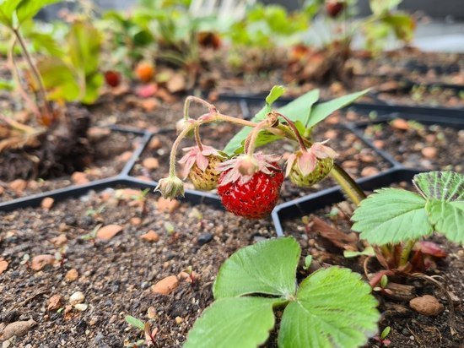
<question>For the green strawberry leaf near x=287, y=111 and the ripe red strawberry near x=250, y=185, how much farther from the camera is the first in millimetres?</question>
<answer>52</answer>
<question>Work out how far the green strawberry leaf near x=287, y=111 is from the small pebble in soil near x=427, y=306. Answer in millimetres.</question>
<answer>90</answer>
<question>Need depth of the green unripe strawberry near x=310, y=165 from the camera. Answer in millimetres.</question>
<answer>198</answer>
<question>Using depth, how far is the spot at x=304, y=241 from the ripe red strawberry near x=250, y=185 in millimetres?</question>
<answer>63</answer>
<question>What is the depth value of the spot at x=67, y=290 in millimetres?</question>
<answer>233</answer>
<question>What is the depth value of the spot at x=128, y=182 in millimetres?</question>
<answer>306</answer>
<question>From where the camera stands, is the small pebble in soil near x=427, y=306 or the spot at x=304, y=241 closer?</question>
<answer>small pebble in soil near x=427, y=306</answer>
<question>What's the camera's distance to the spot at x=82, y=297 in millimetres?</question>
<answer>229</answer>
